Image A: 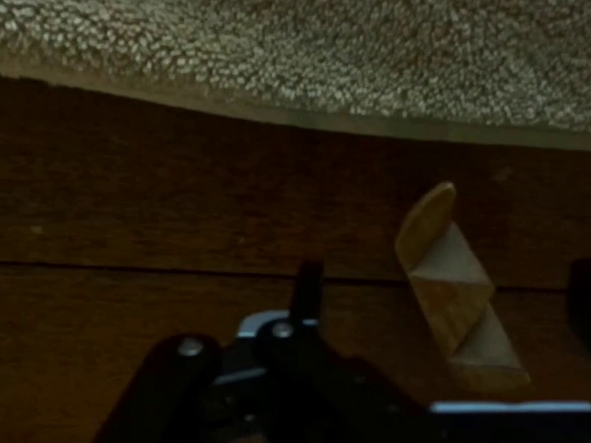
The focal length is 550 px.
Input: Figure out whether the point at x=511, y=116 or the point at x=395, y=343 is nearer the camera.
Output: the point at x=511, y=116
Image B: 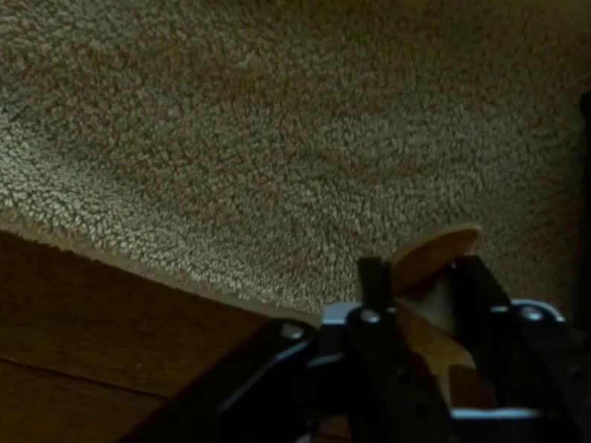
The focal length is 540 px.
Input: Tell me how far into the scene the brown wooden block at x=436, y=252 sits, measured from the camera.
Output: about 16.9 cm
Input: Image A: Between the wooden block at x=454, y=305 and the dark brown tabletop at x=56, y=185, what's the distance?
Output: about 13.0 cm
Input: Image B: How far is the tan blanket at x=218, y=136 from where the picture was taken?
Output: about 21.2 cm
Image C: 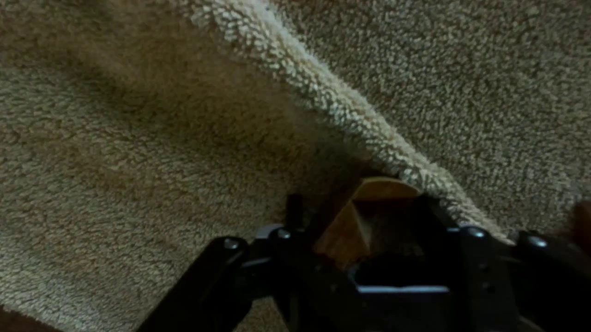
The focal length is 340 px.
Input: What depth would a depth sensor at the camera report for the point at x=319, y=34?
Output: about 14.3 cm
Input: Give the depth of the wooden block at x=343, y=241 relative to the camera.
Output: about 15.1 cm
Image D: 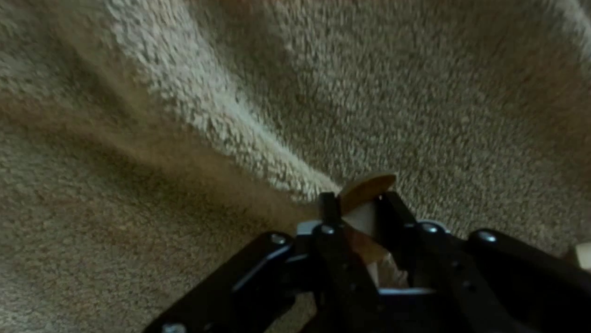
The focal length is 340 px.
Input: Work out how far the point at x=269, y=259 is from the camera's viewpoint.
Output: about 10.9 cm
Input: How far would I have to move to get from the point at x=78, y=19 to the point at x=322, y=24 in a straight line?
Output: about 10.8 cm
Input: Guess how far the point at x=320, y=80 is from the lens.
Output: about 17.6 cm
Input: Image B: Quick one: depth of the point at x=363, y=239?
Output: about 22.5 cm
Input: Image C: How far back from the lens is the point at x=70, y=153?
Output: about 15.1 cm
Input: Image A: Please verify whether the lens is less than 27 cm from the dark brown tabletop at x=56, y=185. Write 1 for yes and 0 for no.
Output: 1
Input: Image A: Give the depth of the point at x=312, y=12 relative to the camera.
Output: about 15.4 cm
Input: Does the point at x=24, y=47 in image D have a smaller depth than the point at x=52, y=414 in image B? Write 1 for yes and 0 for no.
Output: 1
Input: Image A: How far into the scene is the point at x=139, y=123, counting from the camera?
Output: about 16.8 cm
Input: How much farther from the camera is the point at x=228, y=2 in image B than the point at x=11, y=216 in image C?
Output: 4.5 cm
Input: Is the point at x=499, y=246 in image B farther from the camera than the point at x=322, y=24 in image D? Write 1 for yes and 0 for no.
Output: 1
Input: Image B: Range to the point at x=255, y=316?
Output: about 23.3 cm
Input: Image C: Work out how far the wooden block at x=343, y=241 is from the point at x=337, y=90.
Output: about 6.6 cm
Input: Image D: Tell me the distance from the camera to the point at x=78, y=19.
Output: about 14.6 cm
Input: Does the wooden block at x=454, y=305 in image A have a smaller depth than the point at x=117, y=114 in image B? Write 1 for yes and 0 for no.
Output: 1
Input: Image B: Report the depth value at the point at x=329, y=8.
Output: about 20.5 cm
